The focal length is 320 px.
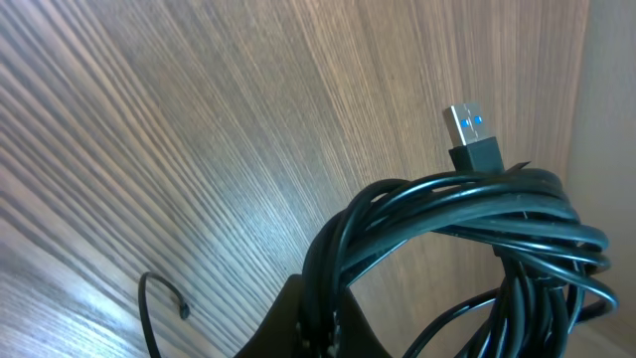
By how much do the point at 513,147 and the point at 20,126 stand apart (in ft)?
1.743

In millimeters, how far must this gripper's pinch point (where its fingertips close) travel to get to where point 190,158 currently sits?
186

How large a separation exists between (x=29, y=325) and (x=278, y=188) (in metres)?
0.212

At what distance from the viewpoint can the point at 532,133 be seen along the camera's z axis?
471mm

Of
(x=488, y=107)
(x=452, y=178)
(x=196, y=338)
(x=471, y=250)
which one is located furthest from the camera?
(x=471, y=250)

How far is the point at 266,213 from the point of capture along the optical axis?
11.75 inches

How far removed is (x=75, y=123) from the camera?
201mm

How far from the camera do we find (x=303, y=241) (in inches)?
13.16

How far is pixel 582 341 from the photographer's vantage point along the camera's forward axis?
761 millimetres

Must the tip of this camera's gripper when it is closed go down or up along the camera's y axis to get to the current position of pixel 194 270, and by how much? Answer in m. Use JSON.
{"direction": "down", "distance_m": 0.047}

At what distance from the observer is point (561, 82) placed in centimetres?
45.4

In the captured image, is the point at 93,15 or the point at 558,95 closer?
the point at 93,15

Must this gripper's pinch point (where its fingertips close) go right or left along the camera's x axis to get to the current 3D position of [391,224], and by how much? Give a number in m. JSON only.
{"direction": "right", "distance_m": 0.021}

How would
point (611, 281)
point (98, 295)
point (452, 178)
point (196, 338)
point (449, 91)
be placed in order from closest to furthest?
point (452, 178) → point (98, 295) → point (196, 338) → point (449, 91) → point (611, 281)

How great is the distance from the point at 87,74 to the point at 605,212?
2.522 ft

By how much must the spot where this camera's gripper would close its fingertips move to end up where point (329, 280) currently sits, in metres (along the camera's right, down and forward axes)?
(0.004, -0.009, -0.015)

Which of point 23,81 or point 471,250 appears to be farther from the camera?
point 471,250

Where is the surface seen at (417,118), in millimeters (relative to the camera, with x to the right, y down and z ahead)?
(106, -66, 345)

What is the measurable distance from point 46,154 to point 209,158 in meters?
0.100

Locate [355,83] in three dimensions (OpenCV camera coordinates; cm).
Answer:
(3.3, -8.7, 28.9)

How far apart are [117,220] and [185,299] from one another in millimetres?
101

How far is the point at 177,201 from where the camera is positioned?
253 mm

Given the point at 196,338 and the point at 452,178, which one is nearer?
the point at 452,178

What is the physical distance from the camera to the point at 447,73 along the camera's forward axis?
1.115 ft

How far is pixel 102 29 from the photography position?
190mm

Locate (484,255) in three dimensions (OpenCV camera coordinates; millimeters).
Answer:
(284, 128, 549)

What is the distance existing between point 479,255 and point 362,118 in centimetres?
37.5
